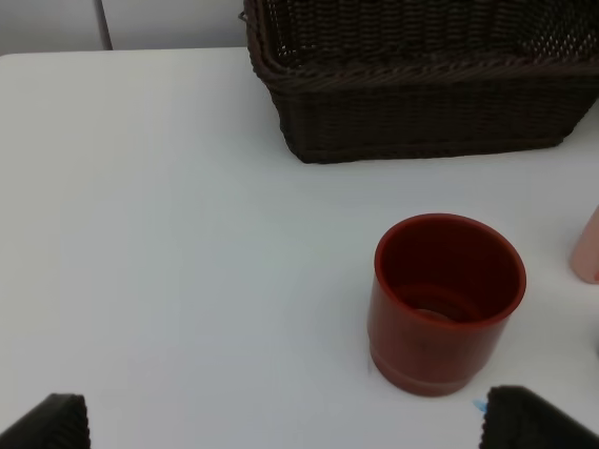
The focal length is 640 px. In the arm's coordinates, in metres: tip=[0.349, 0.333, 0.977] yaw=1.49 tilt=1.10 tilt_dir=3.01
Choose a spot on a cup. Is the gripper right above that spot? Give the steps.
Cup: at (446, 299)
Going straight down, the gripper lands: below the image
Gap right in the image ≈ 0.144 m
Gap up in the image ≈ 0.202 m
Image right, in the arm's axes = (cos(yaw), sin(yaw)) = (cos(1.49), sin(1.49)) = (0.081, 0.997)
Image up, in the arm's axes = (-sin(yaw), cos(yaw)) = (-0.997, 0.081)
Move = gap right · image right + gap up · image up = 0.144 · (0.081, 0.997) + 0.202 · (-0.997, 0.081) = (-0.190, 0.160) m
Target = tip + move = (0.349, 0.333) + (-0.190, 0.160) = (0.159, 0.493) m
Distance to move = √((-0.190)² + 0.160²) = 0.248 m
Lined up (within 0.02 m)? 0.248 ≥ 0.02, so no
